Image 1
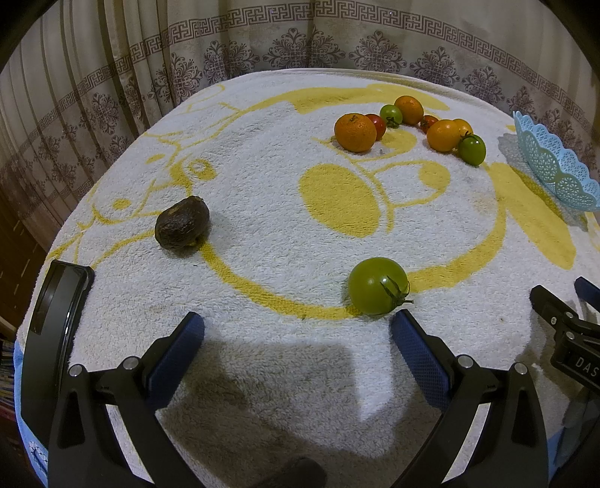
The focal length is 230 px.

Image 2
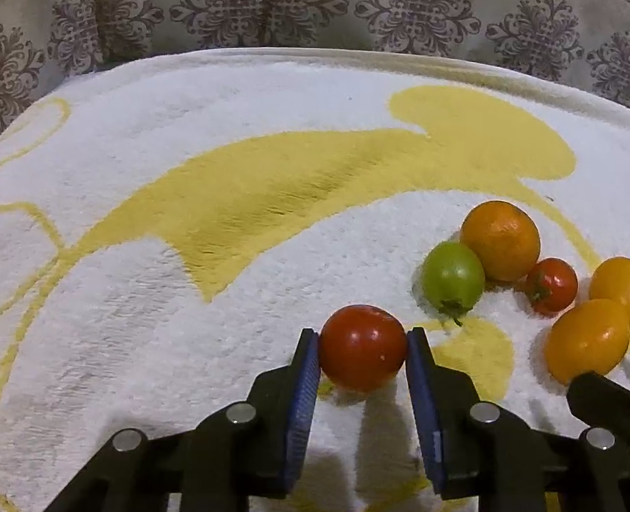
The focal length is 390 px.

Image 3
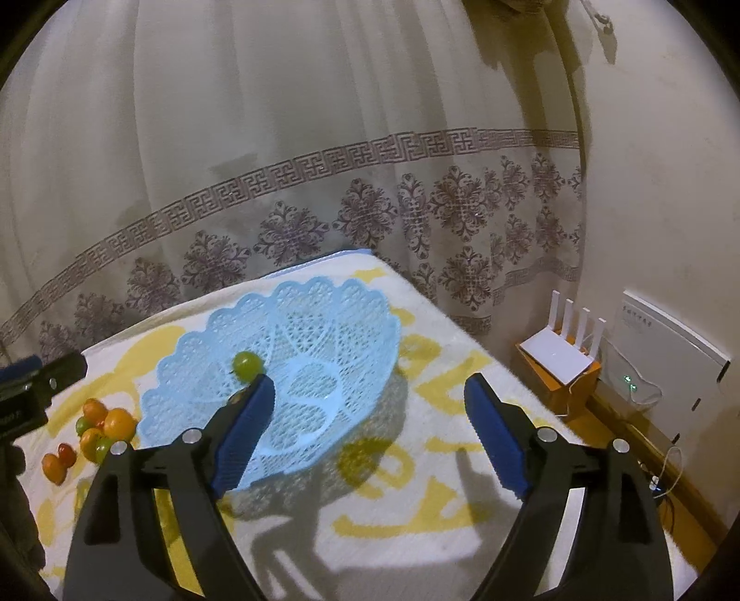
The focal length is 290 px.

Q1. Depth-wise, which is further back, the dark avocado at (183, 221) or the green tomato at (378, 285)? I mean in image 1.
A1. the dark avocado

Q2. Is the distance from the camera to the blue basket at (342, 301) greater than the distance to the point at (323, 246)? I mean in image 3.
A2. no

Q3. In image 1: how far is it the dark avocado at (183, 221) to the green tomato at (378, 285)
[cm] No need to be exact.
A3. around 11 cm

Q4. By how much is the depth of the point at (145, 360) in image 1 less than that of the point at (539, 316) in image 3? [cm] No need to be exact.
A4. 78 cm

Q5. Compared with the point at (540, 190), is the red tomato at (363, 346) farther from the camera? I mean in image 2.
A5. no

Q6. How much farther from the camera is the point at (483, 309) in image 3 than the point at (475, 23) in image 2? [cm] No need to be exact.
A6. 25 cm

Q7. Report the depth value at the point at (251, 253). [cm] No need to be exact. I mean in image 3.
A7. around 50 cm

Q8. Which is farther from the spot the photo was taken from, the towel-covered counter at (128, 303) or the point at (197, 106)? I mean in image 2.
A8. the point at (197, 106)

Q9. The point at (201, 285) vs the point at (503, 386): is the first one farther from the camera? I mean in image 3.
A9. yes

